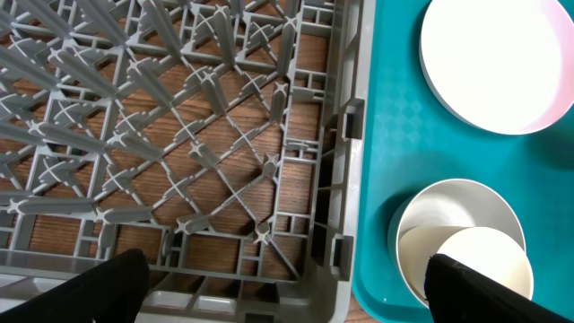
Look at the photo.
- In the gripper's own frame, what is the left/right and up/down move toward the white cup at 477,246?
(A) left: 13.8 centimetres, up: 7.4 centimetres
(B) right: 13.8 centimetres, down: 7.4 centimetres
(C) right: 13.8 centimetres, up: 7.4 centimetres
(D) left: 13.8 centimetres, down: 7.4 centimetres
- B
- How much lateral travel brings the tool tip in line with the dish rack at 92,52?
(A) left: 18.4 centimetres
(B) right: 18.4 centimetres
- A
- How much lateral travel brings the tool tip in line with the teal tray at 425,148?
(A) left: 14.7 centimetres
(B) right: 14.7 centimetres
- B
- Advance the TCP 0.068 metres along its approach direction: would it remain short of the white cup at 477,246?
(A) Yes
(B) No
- A
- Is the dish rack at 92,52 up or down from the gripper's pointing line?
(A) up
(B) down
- A
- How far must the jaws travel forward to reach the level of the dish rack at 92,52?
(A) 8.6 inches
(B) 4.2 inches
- A
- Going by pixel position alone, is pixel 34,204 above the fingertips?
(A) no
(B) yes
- B
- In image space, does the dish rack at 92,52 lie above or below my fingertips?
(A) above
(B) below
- A
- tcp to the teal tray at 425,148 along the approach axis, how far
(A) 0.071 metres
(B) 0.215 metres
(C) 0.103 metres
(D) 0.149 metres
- B
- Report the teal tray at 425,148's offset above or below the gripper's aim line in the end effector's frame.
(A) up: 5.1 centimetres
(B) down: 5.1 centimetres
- B
